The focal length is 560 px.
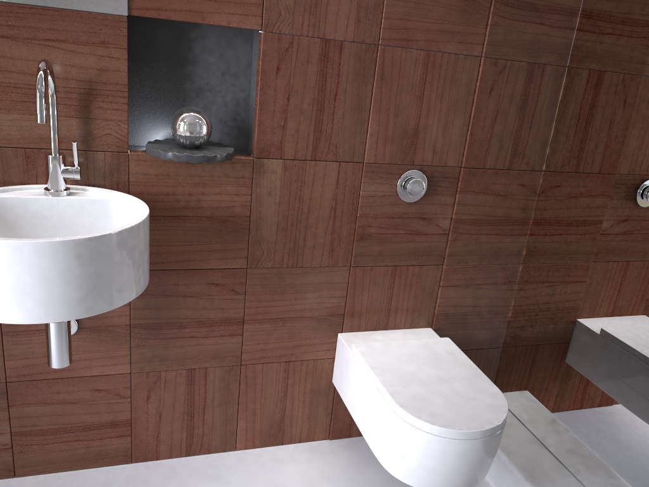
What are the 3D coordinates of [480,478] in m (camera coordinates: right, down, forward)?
(0.40, 0.59, 1.42)

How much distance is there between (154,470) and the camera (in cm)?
169

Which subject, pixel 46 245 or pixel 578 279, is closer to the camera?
pixel 46 245

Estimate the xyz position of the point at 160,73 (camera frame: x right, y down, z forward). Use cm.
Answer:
(-43, -44, 147)

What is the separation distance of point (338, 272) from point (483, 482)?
0.82 m

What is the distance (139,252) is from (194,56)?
59cm

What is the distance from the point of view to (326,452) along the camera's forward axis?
6.07 feet

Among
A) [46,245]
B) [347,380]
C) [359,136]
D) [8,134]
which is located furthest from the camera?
[347,380]

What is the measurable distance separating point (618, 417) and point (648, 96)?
33.2 inches

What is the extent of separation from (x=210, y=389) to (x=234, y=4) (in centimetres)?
108

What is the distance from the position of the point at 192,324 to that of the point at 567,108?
4.20 ft

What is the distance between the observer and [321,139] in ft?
5.05

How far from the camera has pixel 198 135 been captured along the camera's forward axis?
4.53 feet

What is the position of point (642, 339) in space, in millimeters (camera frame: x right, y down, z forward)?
(814, 246, 1439)

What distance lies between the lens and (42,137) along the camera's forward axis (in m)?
1.33

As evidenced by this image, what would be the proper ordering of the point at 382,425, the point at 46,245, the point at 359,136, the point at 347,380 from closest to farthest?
the point at 46,245 → the point at 382,425 → the point at 359,136 → the point at 347,380

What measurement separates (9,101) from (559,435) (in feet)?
5.78

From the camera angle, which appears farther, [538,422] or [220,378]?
[538,422]

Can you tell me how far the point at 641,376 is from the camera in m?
1.44

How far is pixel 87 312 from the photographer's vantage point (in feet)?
3.62

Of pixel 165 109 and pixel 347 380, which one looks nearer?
pixel 165 109

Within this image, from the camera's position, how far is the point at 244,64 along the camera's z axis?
5.00 ft

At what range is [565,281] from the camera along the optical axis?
66.9 inches
